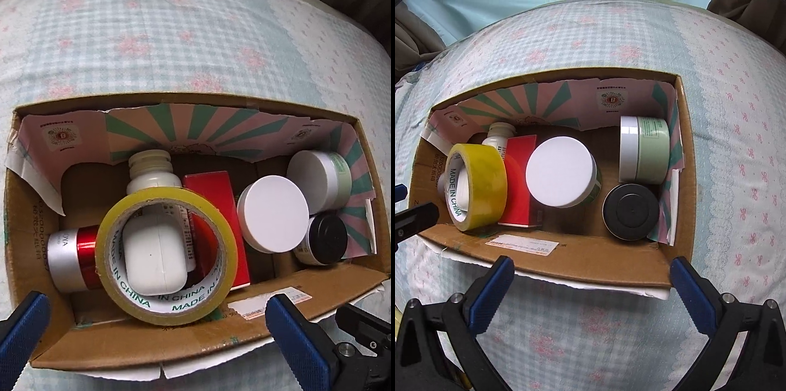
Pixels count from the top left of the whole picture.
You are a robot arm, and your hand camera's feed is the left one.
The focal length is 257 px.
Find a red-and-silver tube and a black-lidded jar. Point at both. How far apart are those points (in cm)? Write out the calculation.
Red-and-silver tube: at (76, 259), depth ≈ 18.1 cm
Black-lidded jar: at (325, 240), depth ≈ 21.7 cm
Gap in the image plane ≈ 22.7 cm
Depth gap = 21.7 - 18.1 = 3.6 cm
Straight-line distance = √(gap in the image plane² + depth gap²) = √(22.7² + 3.6²) = 23.0 cm
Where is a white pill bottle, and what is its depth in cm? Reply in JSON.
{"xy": [152, 175], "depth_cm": 20.6}
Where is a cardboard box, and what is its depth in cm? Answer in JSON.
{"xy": [159, 348], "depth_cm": 14.5}
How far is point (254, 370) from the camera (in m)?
0.23
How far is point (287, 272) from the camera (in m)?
0.25
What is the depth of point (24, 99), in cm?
24.6
